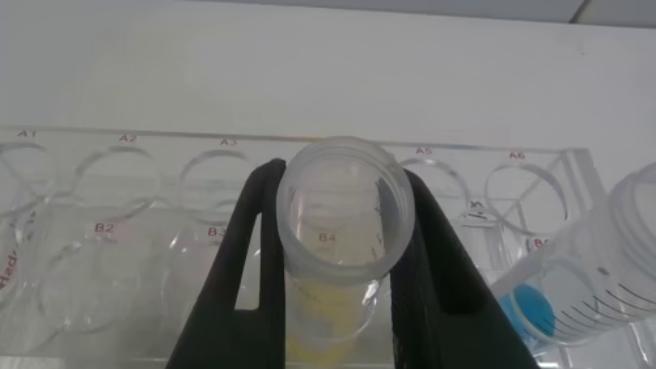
Please verify whether the lens is less than 0.03m from point (430, 309). (Y/N)
N
Depth to point (591, 257), please. Use m.
0.11
Looking from the camera, how much further away is point (80, 35) than point (263, 338) (m)?
0.21
What's the range from the camera to point (630, 206) (m)?
0.10
need distance point (430, 309) to point (630, 206)
Use m.
0.06
Estimate how far from the lens point (372, 71) is. Use m.
0.29
Point (144, 302) — depth (m)?
0.17
